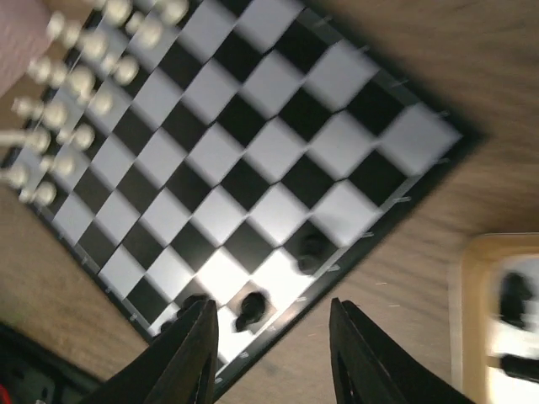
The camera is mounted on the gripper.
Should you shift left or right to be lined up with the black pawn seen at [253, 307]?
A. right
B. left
B.

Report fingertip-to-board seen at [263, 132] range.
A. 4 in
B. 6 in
B.

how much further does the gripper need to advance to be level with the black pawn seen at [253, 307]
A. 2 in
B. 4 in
B.

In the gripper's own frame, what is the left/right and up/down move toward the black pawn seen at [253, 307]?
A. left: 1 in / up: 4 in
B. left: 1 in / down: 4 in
B.

